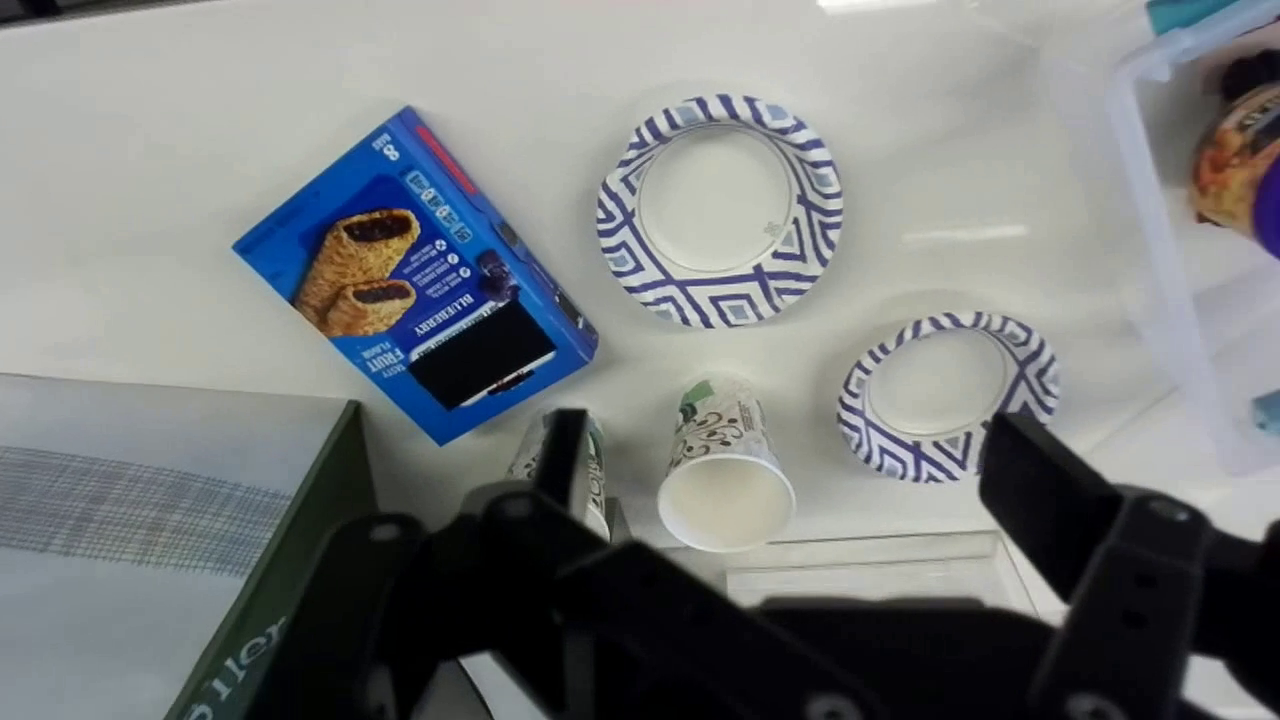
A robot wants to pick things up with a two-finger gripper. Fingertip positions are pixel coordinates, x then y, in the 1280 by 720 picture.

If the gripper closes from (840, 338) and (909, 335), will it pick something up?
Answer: No

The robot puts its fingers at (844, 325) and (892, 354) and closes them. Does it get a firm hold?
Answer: Yes

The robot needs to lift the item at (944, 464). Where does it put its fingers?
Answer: [[906, 288], [921, 352]]

